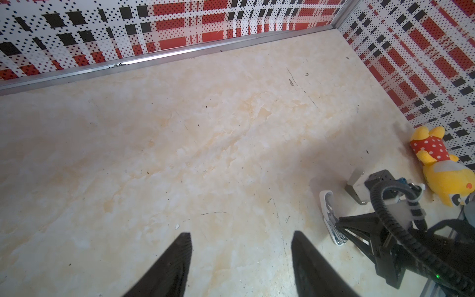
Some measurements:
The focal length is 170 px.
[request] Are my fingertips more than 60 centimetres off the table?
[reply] no
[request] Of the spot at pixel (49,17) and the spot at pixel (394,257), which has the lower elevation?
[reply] The spot at pixel (49,17) is lower.
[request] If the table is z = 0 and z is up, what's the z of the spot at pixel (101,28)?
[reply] Its height is 4.2 centimetres.
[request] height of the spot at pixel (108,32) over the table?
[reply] Its height is 3.3 centimetres.
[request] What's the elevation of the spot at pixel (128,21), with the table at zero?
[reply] Its height is 4.9 centimetres.
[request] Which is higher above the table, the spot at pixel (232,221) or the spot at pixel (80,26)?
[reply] The spot at pixel (80,26) is higher.
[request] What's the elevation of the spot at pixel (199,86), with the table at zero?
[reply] It's 0.0 centimetres up.
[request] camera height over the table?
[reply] The camera is at 33.1 centimetres.
